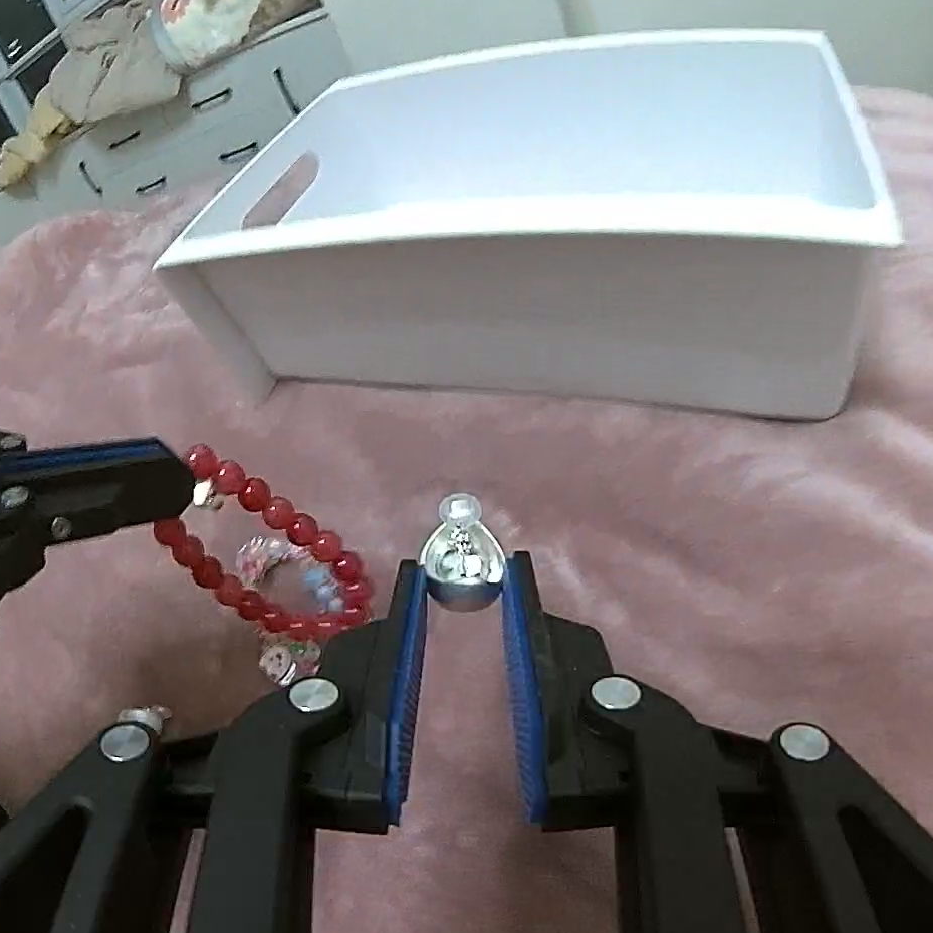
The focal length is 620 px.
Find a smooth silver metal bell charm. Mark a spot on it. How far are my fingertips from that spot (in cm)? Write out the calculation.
Where the fingertips would meet: pixel (472, 586), depth ≈ 12.9 cm
Smooth silver metal bell charm: pixel (463, 569), depth ≈ 12.7 cm
Forward = object depth - fingertip depth = 12.7 - 12.9 = -0.2 cm
Right of the fingertips ≈ -0.2 cm
Down from the fingertips ≈ -0.4 cm
Total distance = sqrt(forward^2 + right^2 + down^2) = sqrt((-0.2)^2 + (-0.2)^2 + (-0.4)^2) = 0.5 cm
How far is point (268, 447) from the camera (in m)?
0.294
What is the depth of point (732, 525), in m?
0.189
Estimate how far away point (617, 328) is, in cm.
20.7
